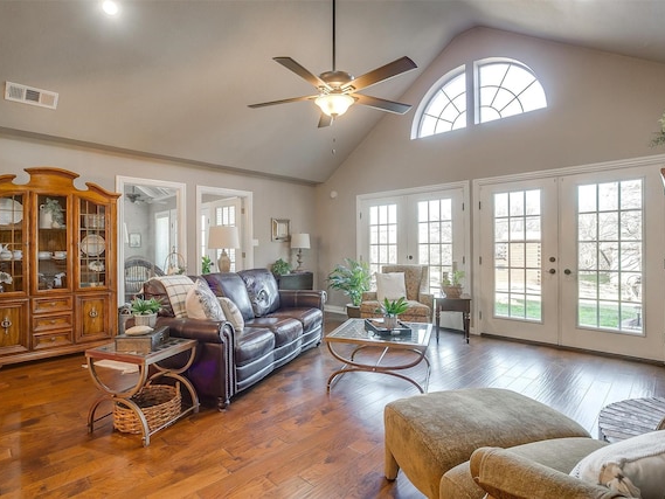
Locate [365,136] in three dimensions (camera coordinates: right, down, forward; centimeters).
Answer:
(55, -193, 614)

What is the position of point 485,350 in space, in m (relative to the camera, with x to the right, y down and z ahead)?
(1.78, 1.17, 4.26)

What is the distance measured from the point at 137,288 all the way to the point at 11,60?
15.0 feet

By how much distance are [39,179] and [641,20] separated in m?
5.74

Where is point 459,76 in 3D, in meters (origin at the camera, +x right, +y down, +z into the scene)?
(1.84, -2.51, 5.29)

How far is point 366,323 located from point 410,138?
3.45 metres

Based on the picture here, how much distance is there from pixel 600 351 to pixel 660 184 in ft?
6.10

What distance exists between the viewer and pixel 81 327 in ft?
12.7

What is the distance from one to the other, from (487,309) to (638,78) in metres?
2.99

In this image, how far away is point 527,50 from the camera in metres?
4.59

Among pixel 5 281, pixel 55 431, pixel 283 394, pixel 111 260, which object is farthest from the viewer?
pixel 111 260

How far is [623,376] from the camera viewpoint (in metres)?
3.41

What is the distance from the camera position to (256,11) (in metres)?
3.52

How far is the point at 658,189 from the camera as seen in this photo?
3.78m

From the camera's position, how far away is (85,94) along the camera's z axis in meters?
3.58

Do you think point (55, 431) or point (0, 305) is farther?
point (0, 305)

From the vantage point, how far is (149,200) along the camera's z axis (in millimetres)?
7907

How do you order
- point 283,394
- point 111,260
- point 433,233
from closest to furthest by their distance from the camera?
1. point 283,394
2. point 111,260
3. point 433,233

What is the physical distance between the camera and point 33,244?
360 cm

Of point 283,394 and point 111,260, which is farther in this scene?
point 111,260

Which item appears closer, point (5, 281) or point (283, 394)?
point (283, 394)

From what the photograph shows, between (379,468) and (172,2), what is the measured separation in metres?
3.95

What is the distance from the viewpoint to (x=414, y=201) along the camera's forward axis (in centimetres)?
560
